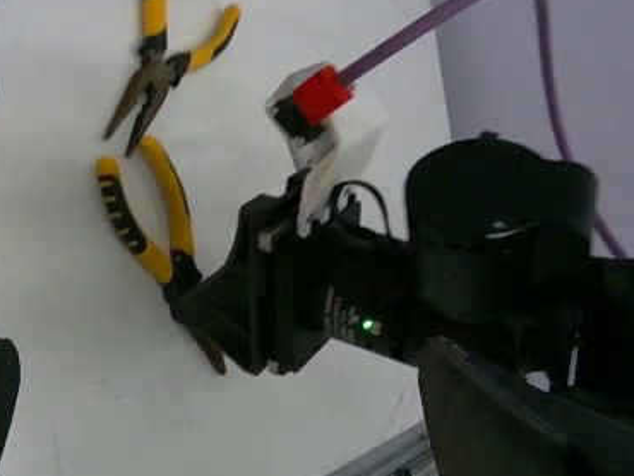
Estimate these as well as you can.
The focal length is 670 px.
- Okay, pixel <167, 392> versus pixel <595, 100>: which one's closer to the camera?
- Pixel <167, 392>, it seems.
- the depth at pixel <134, 367> in centimeters?
- It's roughly 38.1 centimeters from the lens.
- Say whether pixel <206, 240> is located less than 18 centimeters from the camera that shot this. (yes/no)
- no
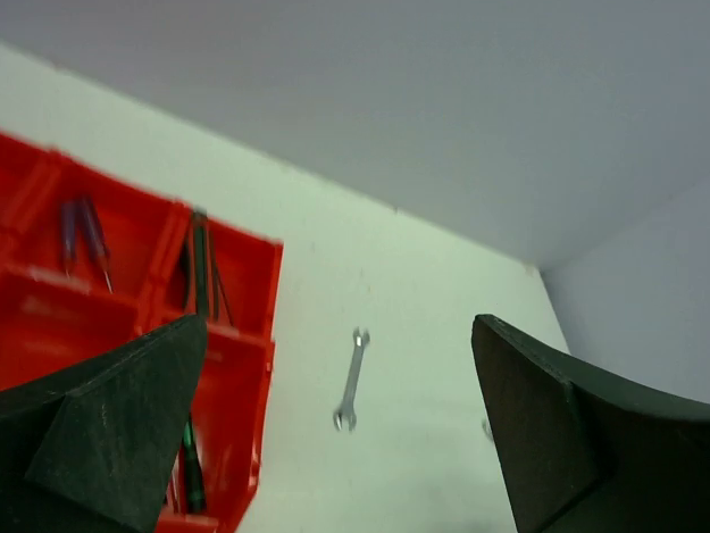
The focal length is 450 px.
- Okay, pixel <275, 259> versus pixel <331, 286>: which one's closer to the camera?
- Pixel <275, 259>, it seems.
- the depth at pixel <494, 422> in centimeters?
- It's roughly 12.6 centimeters from the lens.
- Say whether pixel <165, 198> is located less than 20 centimeters from the camera that shot this. (yes/no)
- no
